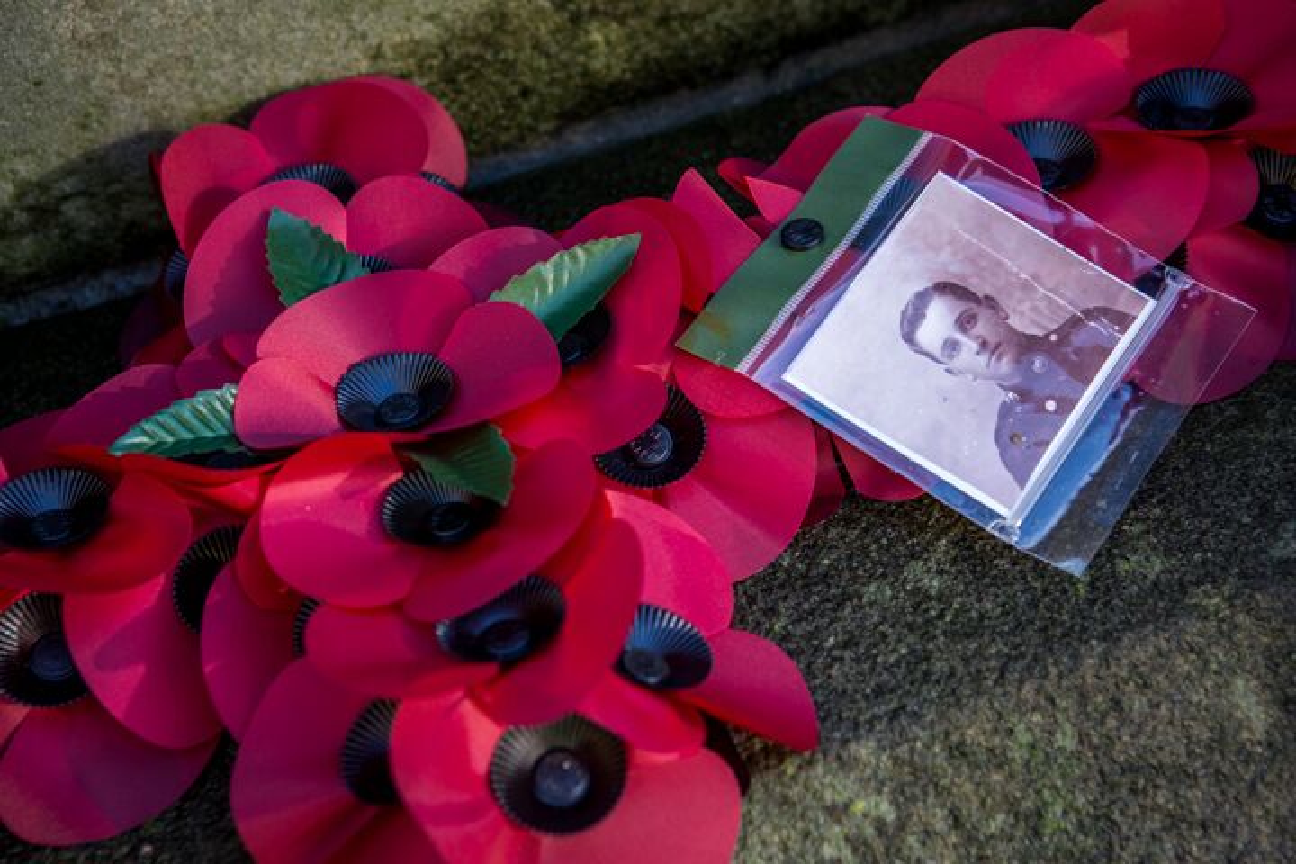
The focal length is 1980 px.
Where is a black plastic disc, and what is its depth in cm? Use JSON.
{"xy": [558, 774], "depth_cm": 42.1}
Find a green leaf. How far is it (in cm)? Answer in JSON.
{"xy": [571, 281], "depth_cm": 47.4}
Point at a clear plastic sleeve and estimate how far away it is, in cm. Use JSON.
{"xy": [972, 335], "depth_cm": 48.6}
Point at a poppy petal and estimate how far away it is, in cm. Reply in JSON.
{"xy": [366, 321], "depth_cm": 46.3}
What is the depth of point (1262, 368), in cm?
50.0
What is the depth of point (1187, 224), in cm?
50.2
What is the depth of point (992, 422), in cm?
47.6
